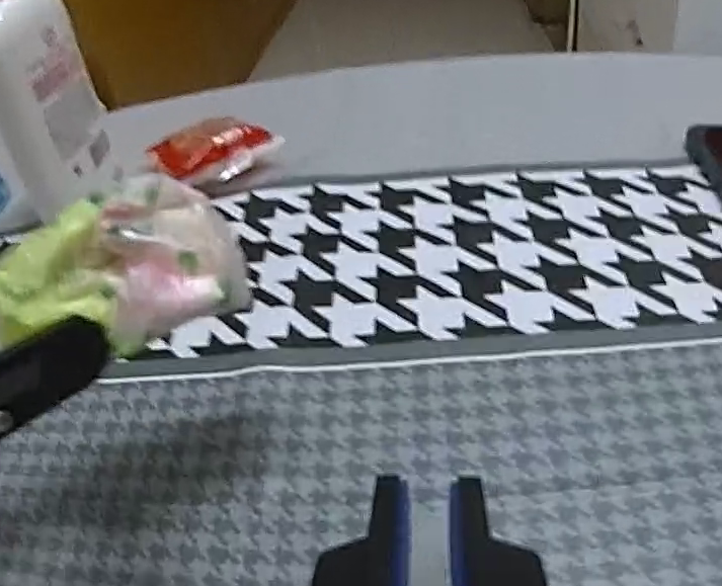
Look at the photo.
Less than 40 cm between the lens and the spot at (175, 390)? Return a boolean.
true
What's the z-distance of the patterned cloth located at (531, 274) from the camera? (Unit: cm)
It's roughly 26.2 cm from the lens.
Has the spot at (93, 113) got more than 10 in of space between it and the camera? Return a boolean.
true
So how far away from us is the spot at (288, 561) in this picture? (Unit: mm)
I'd estimate 183 mm.
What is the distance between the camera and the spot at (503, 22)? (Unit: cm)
Maybe 259.5 cm.
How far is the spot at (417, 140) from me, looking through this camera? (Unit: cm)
I'd say 36.0 cm.
